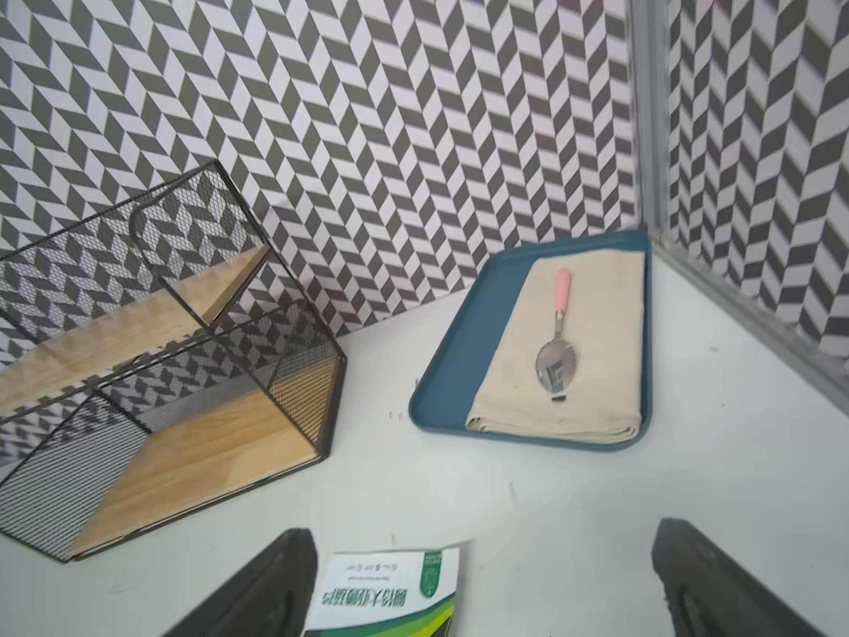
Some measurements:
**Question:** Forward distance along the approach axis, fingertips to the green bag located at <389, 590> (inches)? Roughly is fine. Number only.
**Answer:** 3

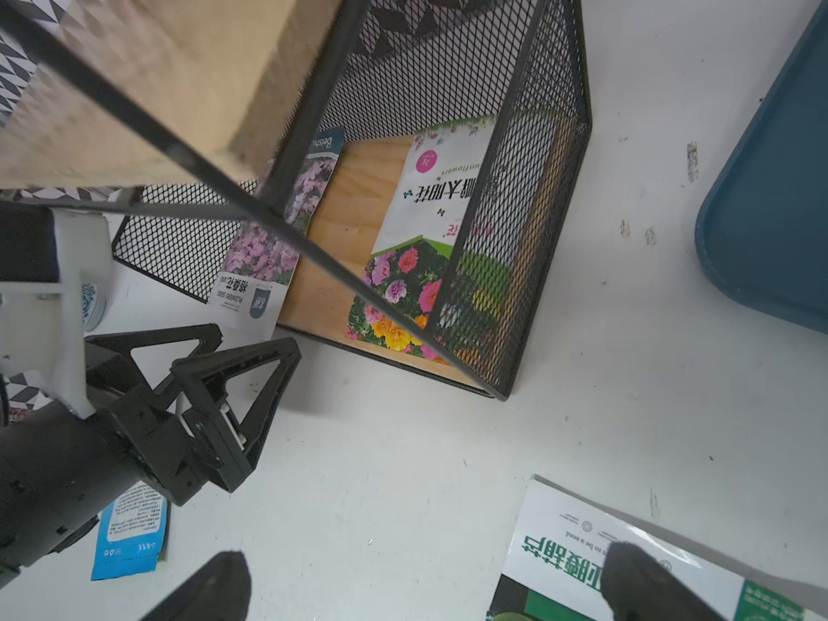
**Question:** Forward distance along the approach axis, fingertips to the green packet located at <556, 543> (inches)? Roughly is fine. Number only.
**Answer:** 2

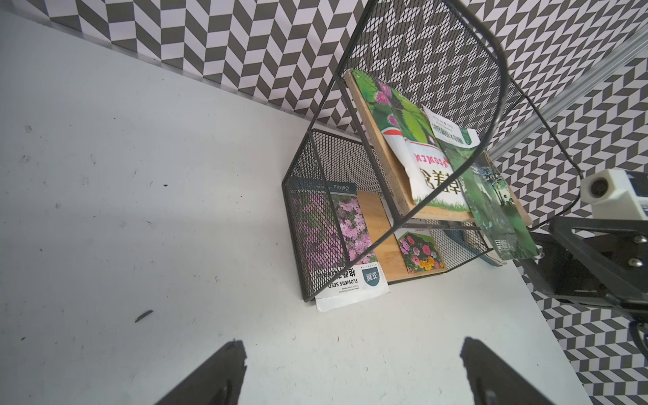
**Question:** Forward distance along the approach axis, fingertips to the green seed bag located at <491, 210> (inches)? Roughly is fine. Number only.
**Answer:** 6

